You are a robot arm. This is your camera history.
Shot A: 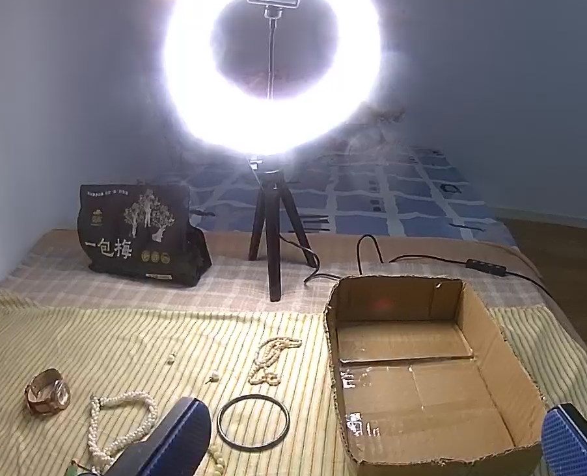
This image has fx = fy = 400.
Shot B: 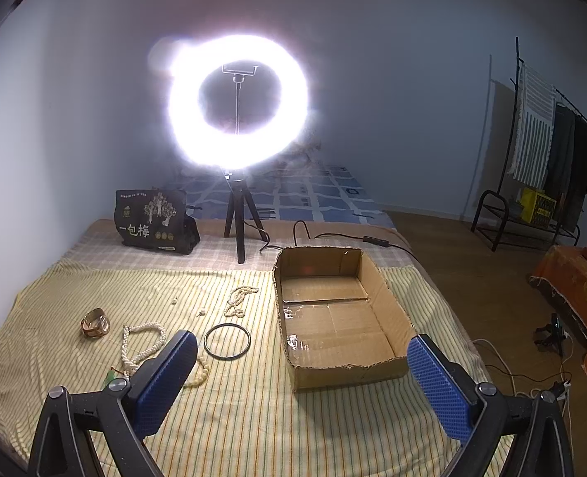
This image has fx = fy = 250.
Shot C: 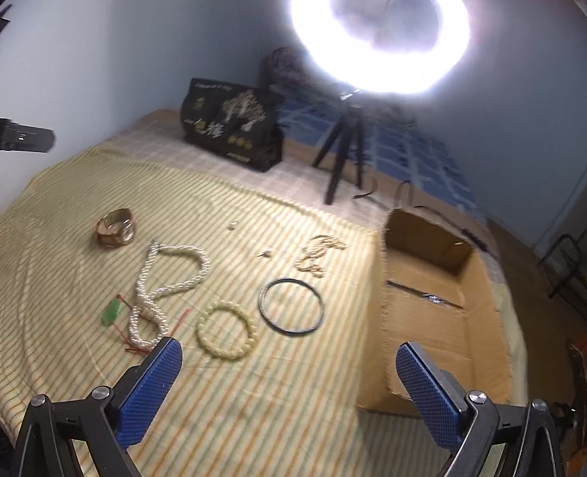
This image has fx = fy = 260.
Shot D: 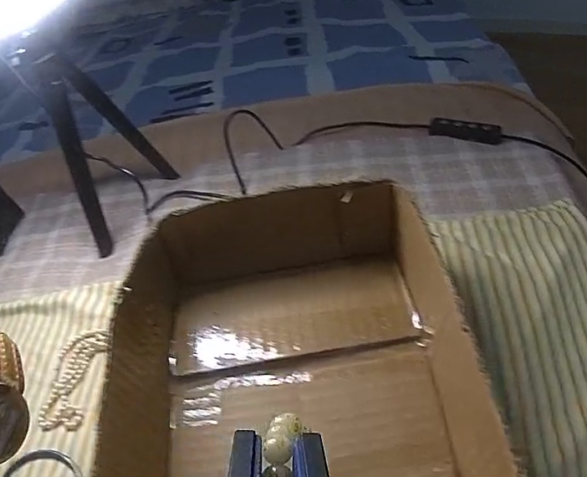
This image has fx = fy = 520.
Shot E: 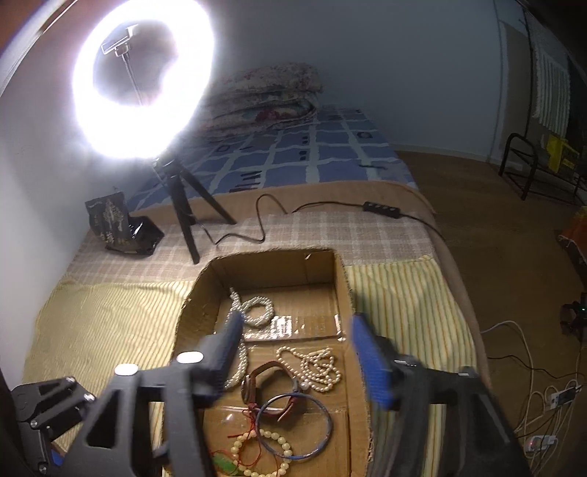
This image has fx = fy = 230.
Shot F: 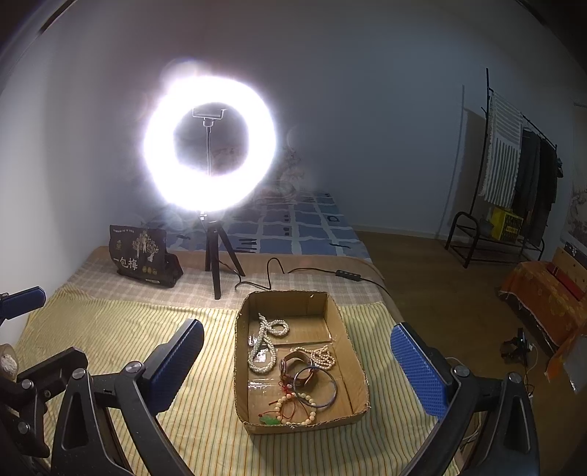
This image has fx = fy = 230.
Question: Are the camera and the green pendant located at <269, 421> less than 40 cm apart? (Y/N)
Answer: Y

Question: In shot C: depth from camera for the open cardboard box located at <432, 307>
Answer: 30.3 cm

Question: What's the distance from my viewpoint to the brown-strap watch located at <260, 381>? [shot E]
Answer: 21.5 cm

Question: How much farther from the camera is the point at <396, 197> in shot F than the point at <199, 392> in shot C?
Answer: 156.4 cm

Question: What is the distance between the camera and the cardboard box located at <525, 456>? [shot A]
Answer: 23.4 cm

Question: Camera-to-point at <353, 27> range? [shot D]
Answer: 80.2 cm

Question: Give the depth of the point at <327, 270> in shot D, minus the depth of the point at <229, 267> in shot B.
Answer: -17.4 cm

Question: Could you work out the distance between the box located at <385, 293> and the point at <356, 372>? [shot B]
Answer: 16.5 cm

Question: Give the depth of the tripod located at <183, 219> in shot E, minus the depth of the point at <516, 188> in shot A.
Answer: -138.0 cm

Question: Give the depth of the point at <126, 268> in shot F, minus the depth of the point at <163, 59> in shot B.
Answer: -37.6 cm

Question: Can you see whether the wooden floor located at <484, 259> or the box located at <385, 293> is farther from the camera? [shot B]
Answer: the wooden floor

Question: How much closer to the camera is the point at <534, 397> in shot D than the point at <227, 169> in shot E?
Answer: 42.4 cm

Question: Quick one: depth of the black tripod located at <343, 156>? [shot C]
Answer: 42.4 cm

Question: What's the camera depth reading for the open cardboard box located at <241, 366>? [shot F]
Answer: 30.4 cm

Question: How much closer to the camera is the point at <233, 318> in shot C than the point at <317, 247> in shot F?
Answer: 56.0 cm

